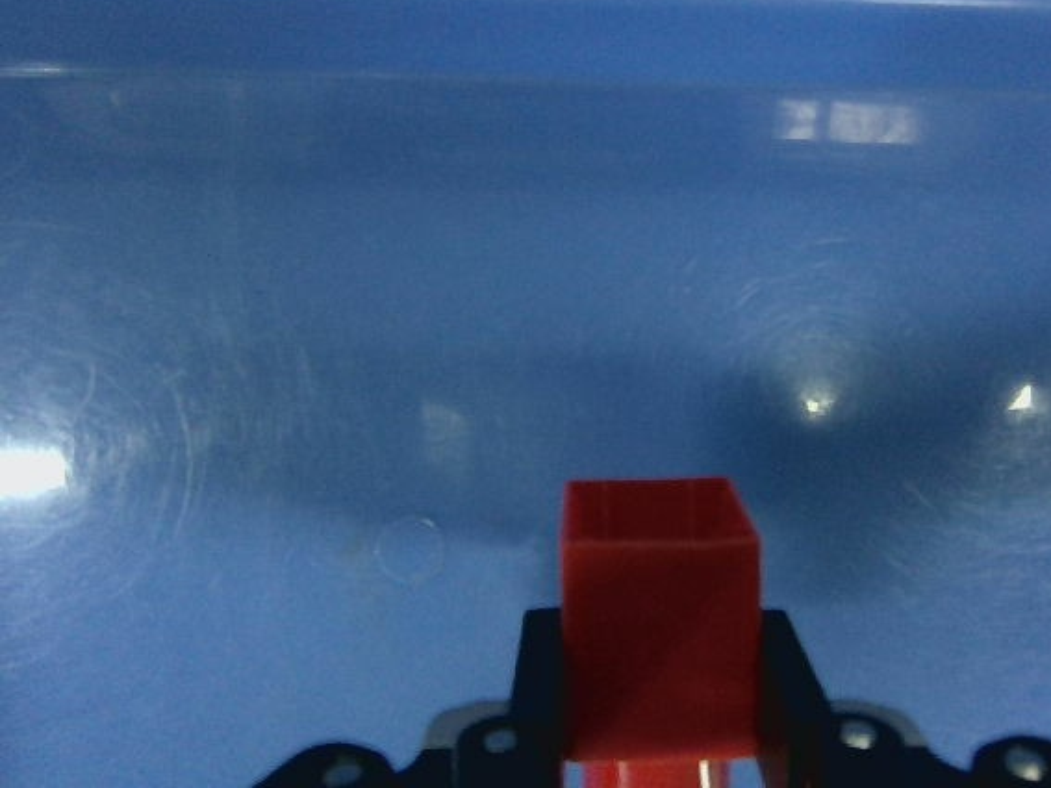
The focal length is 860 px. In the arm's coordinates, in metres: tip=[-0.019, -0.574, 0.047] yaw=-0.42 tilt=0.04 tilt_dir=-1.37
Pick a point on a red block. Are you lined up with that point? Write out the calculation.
Red block: at (658, 612)
Spot straight below the gripper: (664, 653)
Offset right in the picture: about -0.002 m
Offset up in the picture: about 0.014 m
Picture right, in the arm's axes = (cos(yaw), sin(yaw)) = (cos(-0.42), sin(-0.42)) = (0.913, -0.408)
Picture up, in the arm's axes = (-sin(yaw), cos(yaw)) = (0.408, 0.913)
Move = offset right * picture right + offset up * picture up = -0.002 * (0.913, -0.408) + 0.014 * (0.408, 0.913) = (0.004, 0.014) m
Goal = tip + move = (-0.019, -0.574) + (0.004, 0.014) = (-0.015, -0.560) m
Length of the move = sqrt(0.004^2 + 0.014^2) = 0.015 m
Lined up (within 0.02 m)? 0.015 < 0.02, so yes
